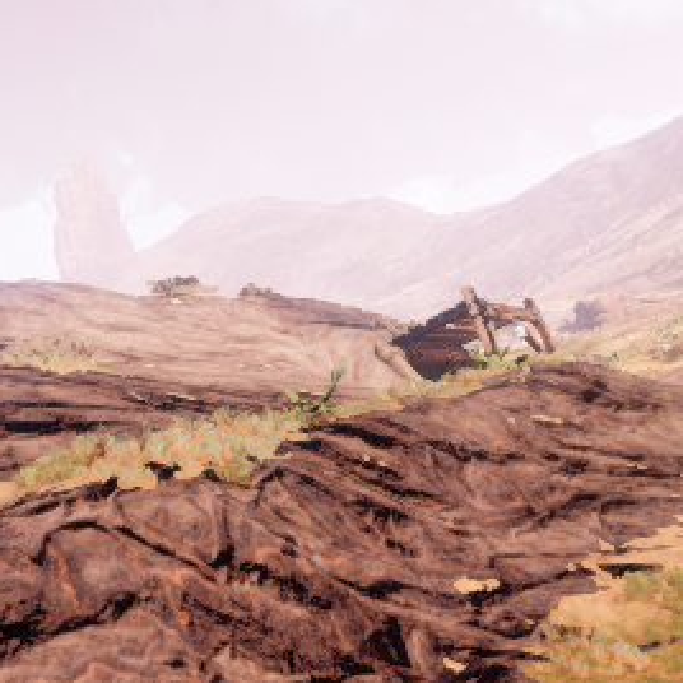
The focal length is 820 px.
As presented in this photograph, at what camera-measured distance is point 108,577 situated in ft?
15.3

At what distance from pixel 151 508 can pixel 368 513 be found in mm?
1846

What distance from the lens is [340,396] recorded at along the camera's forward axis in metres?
12.9

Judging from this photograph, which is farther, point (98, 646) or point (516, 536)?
point (516, 536)

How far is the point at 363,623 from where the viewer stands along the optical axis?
16.7 feet

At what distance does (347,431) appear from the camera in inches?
300

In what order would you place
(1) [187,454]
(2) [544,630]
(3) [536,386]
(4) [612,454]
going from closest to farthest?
(2) [544,630]
(1) [187,454]
(4) [612,454]
(3) [536,386]

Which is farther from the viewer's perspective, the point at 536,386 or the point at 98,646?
the point at 536,386

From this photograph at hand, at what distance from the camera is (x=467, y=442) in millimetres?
8080

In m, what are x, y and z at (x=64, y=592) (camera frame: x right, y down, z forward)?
(-1.54, 1.37, 4.50)

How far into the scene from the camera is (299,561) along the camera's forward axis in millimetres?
5280

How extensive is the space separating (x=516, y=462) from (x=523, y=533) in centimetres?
135

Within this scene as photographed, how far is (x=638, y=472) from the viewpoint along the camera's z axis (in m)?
8.65

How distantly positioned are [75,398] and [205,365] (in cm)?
443

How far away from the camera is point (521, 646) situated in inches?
203

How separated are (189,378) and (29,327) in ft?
12.9

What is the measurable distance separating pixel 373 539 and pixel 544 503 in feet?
7.05

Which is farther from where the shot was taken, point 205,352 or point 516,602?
point 205,352

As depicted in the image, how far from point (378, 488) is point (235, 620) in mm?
2487

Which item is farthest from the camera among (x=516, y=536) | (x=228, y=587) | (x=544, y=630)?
(x=516, y=536)

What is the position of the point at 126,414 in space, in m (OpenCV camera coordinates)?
(-2.54, 0.83, 9.43)

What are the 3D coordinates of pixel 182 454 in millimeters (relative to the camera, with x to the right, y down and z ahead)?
(-1163, 799, 5853)

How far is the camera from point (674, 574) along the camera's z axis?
18.4ft
